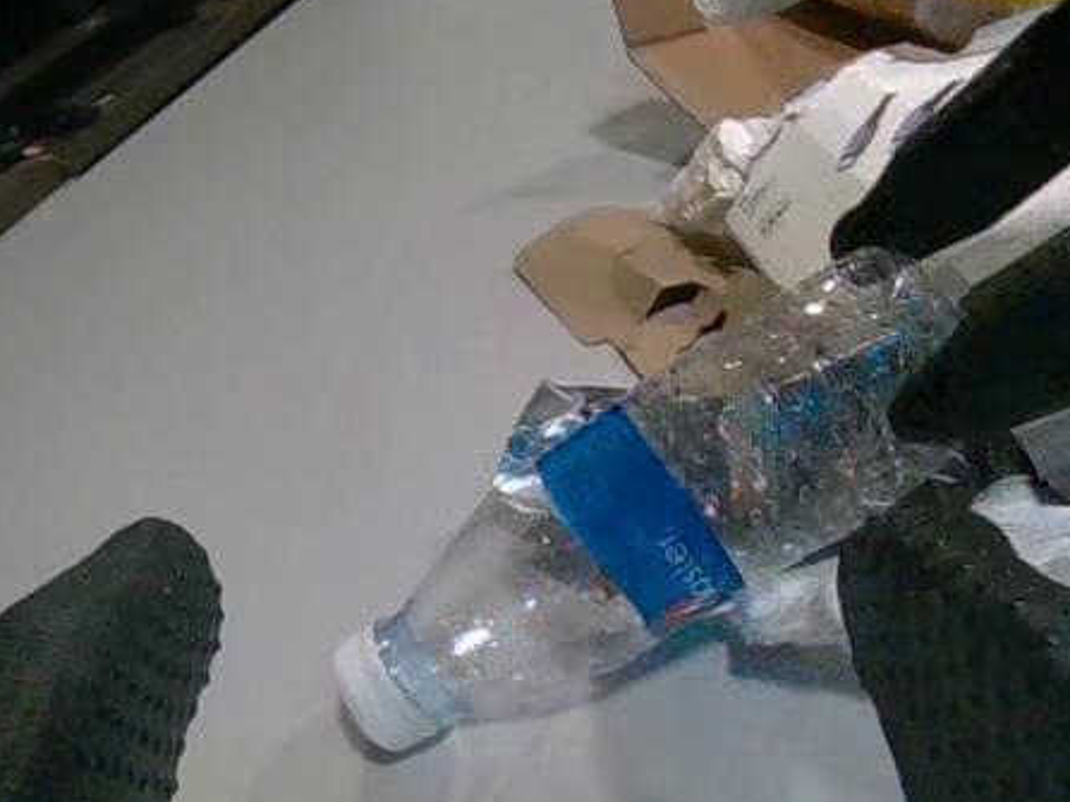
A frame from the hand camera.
In reality, the blue label is 2 centimetres wide.
Taking its longest dimension, the white plastic wrapper @ [704, 190] measures about 4 centimetres.
The estimate for the length of the blue label is 5 centimetres.
Of the two, the blue label and the white plastic wrapper @ [704, 190], the farther is the white plastic wrapper.
